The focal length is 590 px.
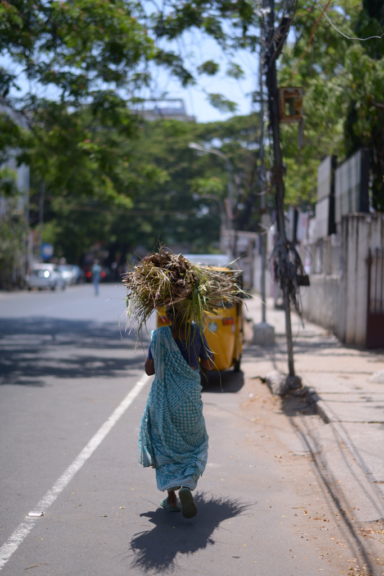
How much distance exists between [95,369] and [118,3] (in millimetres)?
7492

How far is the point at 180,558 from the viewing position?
11.8ft

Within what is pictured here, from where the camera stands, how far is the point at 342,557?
11.9ft

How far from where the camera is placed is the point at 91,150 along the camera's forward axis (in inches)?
512

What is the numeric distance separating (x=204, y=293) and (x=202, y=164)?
47.8 m

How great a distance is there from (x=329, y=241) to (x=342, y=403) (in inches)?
369

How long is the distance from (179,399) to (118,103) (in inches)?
380

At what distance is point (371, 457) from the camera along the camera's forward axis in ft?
17.3

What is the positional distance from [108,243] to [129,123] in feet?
160

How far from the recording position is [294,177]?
2009cm

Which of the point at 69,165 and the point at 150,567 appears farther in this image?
the point at 69,165

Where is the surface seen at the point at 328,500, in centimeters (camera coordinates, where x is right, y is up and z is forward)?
(106, -166, 461)

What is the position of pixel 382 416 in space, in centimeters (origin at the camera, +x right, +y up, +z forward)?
(214, -145, 662)

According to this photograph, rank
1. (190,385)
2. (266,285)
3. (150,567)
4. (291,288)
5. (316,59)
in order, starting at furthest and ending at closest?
(266,285), (316,59), (291,288), (190,385), (150,567)

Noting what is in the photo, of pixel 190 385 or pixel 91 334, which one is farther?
pixel 91 334

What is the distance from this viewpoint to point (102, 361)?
1142cm

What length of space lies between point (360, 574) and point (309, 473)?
1.88 metres

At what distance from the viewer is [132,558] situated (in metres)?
3.58

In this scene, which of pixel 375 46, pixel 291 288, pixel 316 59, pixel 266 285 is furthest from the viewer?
pixel 266 285

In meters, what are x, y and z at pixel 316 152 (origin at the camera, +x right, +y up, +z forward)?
(3.83, 4.19, 18.16)

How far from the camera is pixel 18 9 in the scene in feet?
36.9

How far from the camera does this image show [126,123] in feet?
42.6
